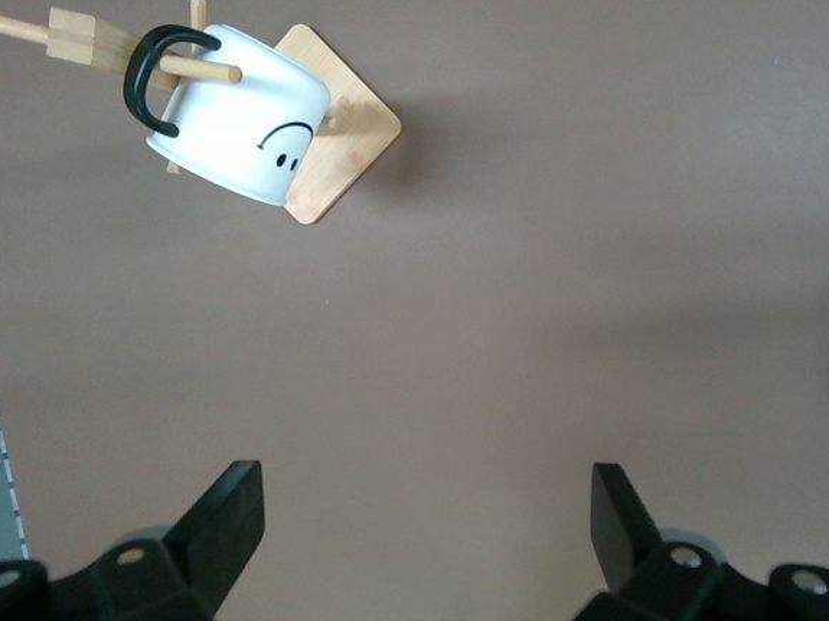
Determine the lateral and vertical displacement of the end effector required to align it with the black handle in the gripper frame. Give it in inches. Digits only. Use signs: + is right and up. (-6.0, 7.2)
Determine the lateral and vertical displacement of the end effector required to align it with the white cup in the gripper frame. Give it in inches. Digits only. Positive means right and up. (-4.8, 5.3)
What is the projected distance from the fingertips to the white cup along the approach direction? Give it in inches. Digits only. 7.1
